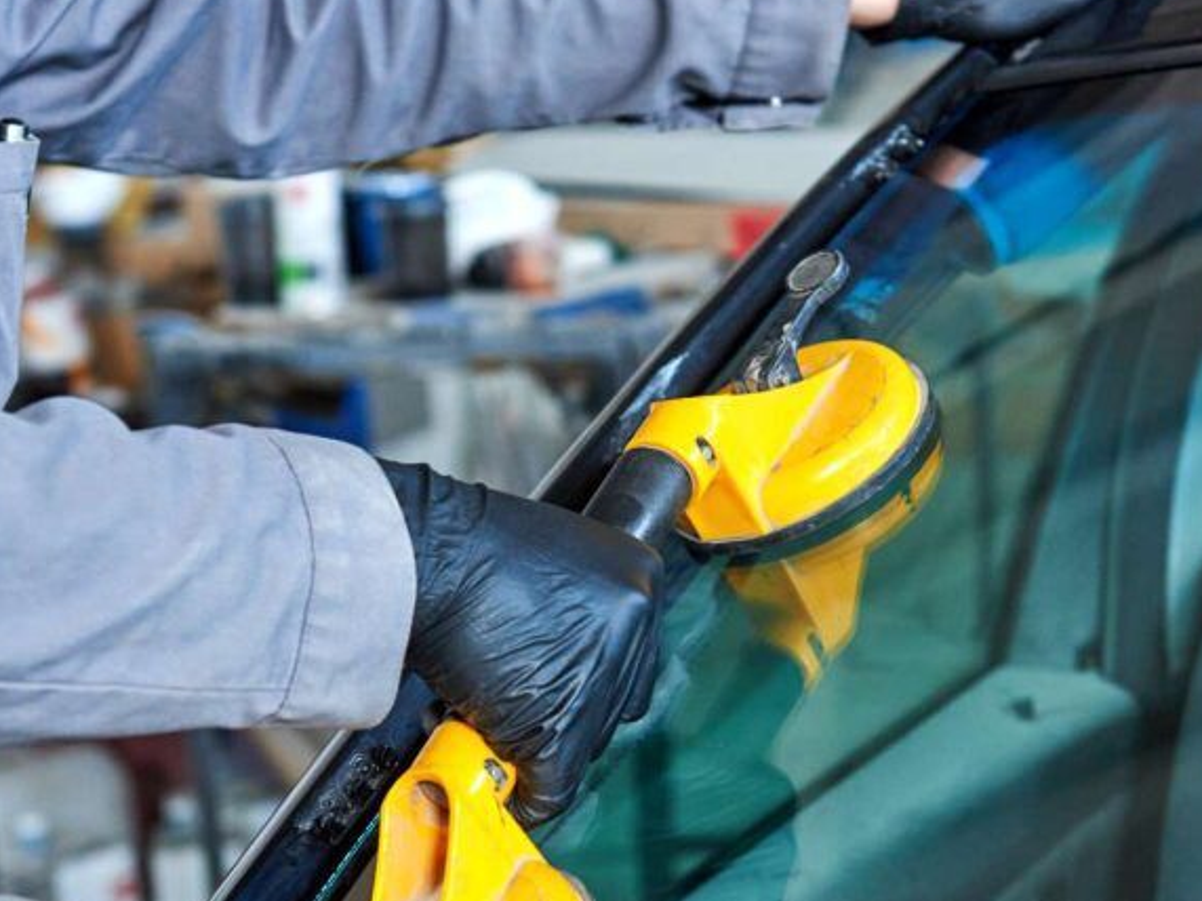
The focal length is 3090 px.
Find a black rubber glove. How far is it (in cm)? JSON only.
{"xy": [531, 626], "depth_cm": 117.0}
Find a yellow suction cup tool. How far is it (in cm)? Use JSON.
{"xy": [453, 826], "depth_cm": 115.0}
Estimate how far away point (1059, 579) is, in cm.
151.8
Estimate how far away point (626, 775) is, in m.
1.252
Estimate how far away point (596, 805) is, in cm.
123.6
